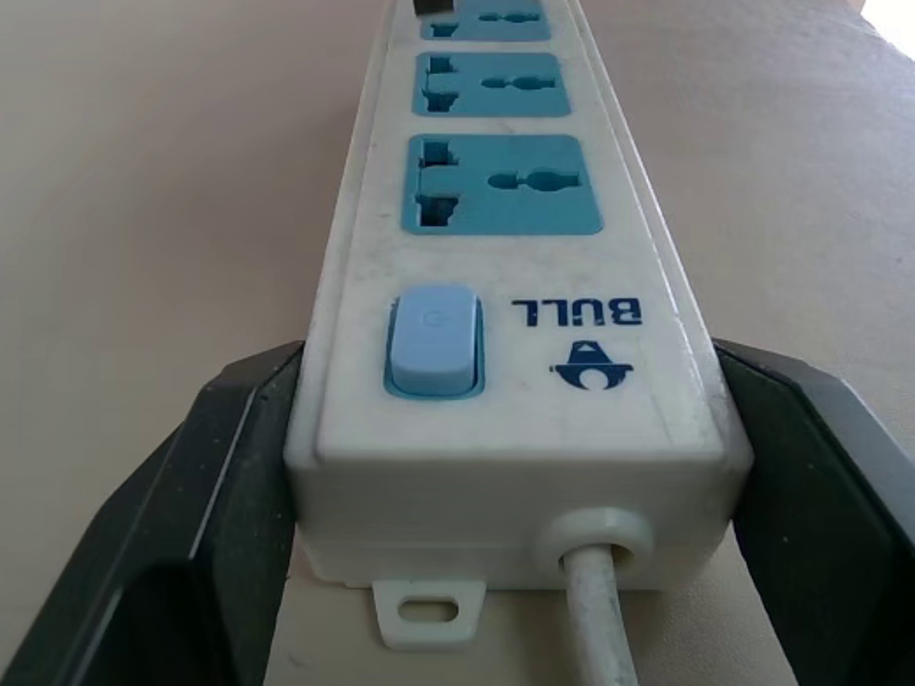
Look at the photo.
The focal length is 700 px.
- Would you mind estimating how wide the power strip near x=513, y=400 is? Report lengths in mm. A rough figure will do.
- 57mm
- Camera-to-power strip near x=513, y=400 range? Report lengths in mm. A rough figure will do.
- 85mm.
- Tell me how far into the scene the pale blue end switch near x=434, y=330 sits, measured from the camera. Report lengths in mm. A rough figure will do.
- About 89mm.
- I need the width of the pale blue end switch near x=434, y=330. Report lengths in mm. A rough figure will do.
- Best guess: 11mm.
